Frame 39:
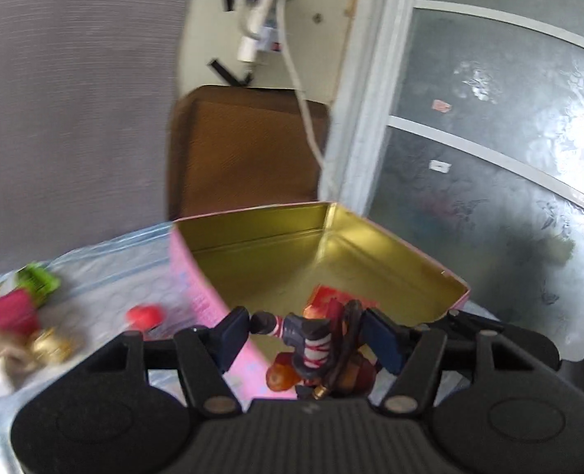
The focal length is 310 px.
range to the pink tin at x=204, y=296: 0.289m
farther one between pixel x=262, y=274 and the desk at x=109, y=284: Pixel x=262, y=274
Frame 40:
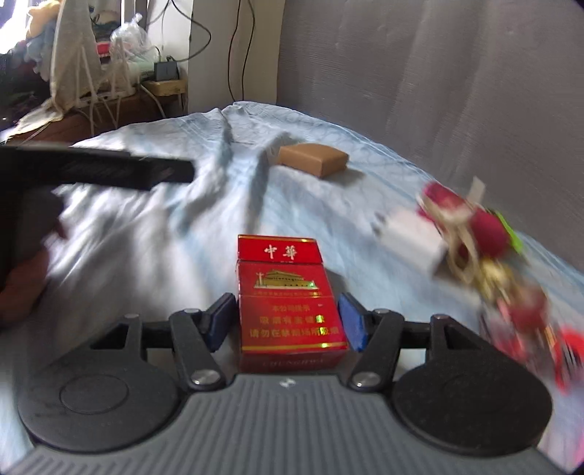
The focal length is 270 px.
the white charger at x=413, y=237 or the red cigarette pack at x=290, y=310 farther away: The white charger
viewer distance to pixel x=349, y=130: 0.443m
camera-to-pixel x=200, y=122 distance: 0.442m
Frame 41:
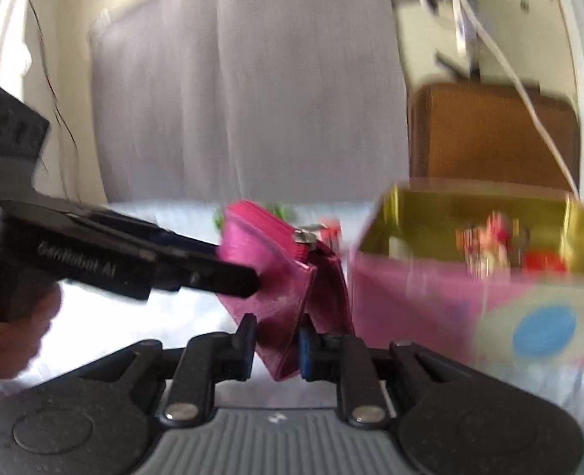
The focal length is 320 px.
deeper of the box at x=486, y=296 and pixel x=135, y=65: Pixel x=135, y=65
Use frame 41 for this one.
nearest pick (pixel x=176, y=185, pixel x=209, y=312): Pixel x=209, y=312
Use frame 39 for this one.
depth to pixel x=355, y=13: 0.543m
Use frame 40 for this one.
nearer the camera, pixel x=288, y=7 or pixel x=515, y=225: Pixel x=515, y=225
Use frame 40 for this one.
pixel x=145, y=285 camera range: 0.168m
